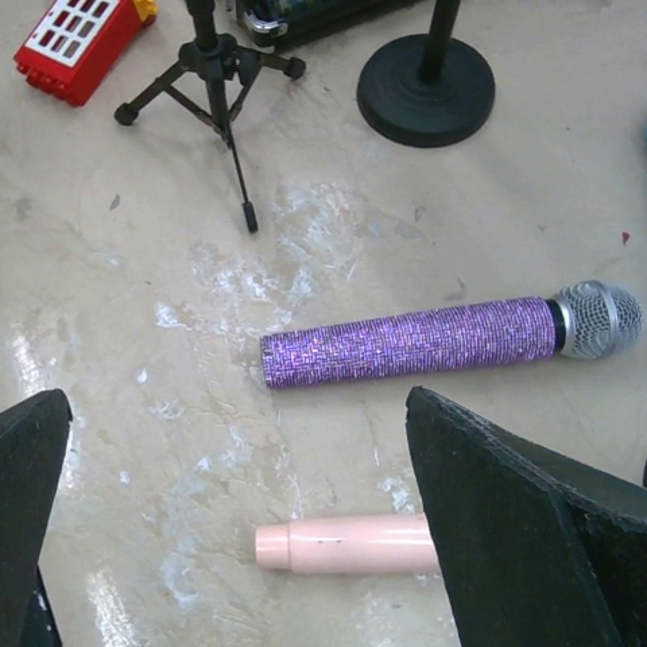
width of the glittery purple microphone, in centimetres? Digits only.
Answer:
3.9
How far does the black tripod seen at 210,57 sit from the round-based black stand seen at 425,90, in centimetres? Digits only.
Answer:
18.2
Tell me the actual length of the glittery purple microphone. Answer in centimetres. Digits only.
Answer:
23.3
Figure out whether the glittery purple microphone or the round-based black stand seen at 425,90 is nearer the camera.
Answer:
glittery purple microphone
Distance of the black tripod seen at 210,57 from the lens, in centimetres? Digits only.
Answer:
39.3
